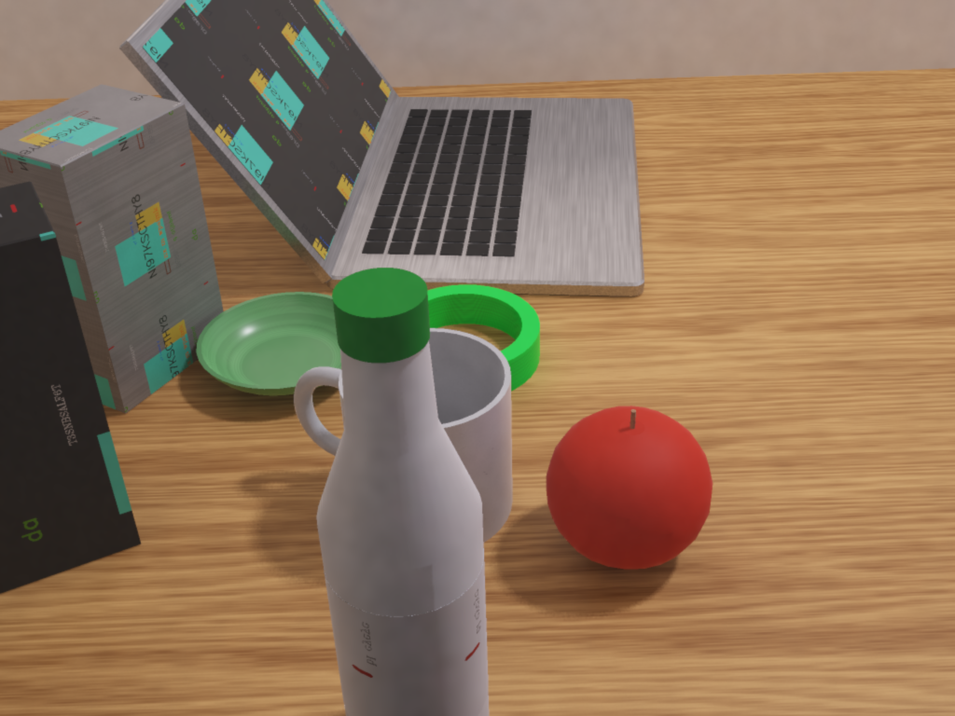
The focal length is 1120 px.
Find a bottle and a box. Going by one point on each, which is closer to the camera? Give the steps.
Bottle: pixel (400, 518), depth ≈ 37.6 cm
Box: pixel (123, 230), depth ≈ 63.9 cm
Comparison: 37.6 < 63.9
Closer to the camera: bottle
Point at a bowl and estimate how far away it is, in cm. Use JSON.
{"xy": [270, 342], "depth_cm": 73.6}
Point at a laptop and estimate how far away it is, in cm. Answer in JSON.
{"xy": [399, 156], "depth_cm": 94.4}
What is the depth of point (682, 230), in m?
0.852
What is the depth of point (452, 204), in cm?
86.9
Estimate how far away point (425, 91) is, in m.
1.093
